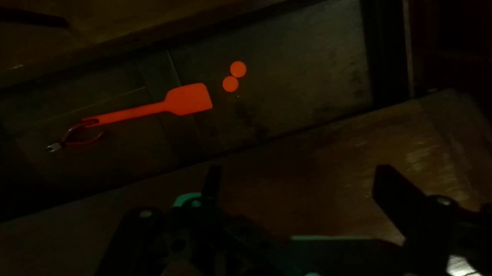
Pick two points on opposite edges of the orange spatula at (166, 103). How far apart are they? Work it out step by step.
Real size ≈ 24.8 cm
Opposite edges: (94, 121), (208, 94)
Apparent size = √((208 - 94)² + (121 - 94)²) = 117 px
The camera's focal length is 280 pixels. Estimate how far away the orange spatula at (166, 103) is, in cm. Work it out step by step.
Distance from the camera = focal length · real size / apparent size = 280 · 24.8 / 117 = 59.4 cm
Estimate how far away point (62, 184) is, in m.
0.645
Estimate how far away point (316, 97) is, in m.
0.590
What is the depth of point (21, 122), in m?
0.582
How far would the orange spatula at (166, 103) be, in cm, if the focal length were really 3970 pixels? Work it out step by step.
Distance from the camera = focal length · real size / apparent size = 3970 · 24.8 / 117 = 841.5 cm
